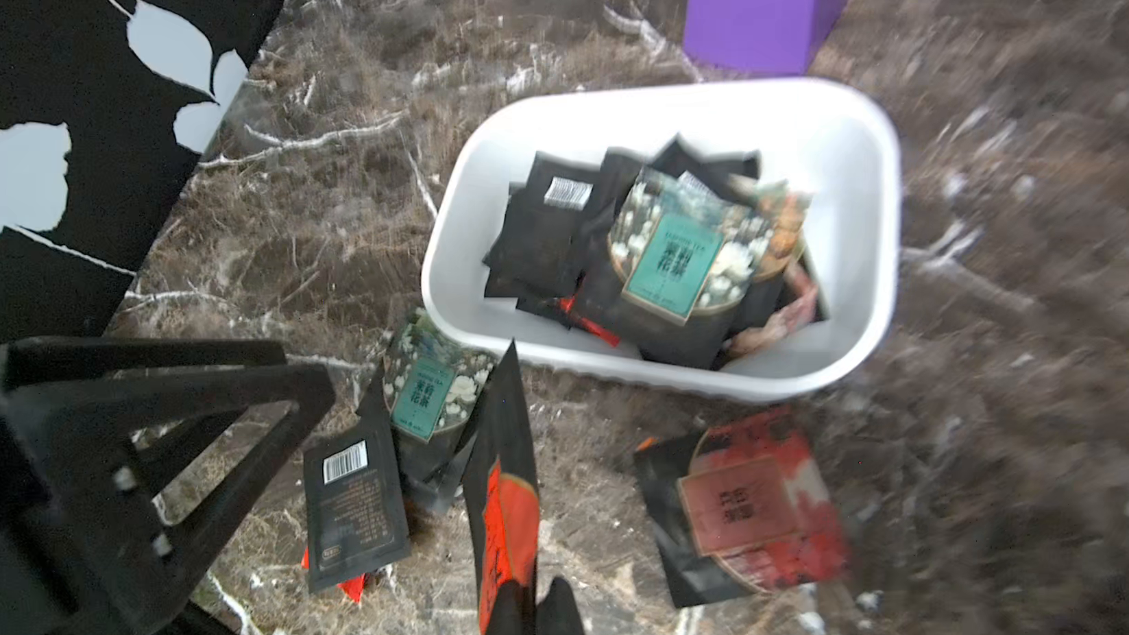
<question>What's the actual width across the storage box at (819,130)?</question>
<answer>6.6 inches</answer>
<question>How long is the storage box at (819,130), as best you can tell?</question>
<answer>9.6 inches</answer>
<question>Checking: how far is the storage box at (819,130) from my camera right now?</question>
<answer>10.0 inches</answer>
